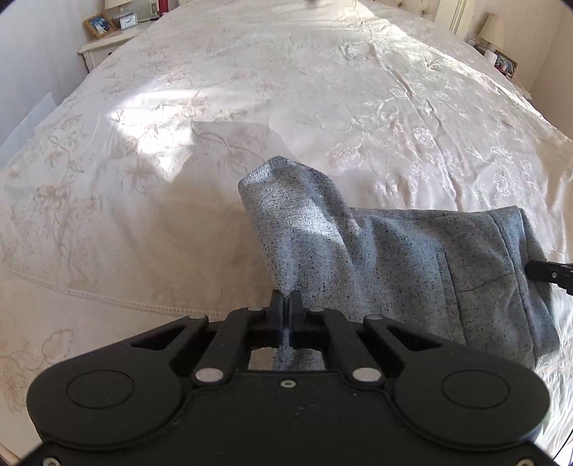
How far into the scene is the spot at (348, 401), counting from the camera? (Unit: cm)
I'd estimate 5.2 centimetres.

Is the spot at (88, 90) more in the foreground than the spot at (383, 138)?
No.

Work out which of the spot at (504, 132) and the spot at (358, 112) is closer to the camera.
Pretty sure it's the spot at (358, 112).

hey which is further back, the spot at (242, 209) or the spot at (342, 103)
My answer is the spot at (342, 103).

